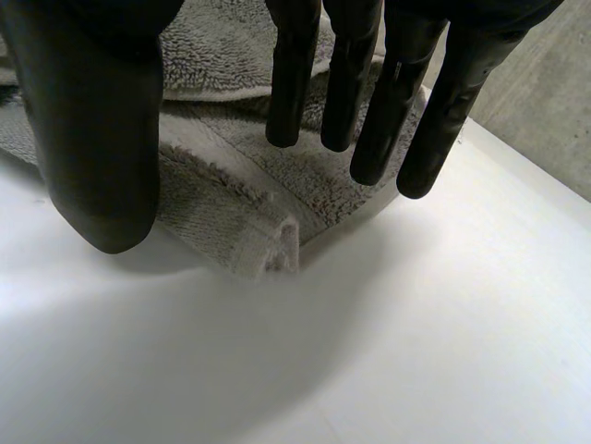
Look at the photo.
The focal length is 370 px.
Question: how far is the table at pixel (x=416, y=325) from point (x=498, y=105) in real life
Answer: I'd say 51.4 cm.

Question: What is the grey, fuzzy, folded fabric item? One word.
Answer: Towel

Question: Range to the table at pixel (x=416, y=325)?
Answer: Maybe 14.5 cm.

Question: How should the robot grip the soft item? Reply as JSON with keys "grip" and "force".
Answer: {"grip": "pinch a folded edge or corner between the fingers", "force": "gentle but firm"}

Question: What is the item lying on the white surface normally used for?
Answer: It is normally used for drying or wiping things.

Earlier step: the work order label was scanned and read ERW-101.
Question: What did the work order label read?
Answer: ERW-101

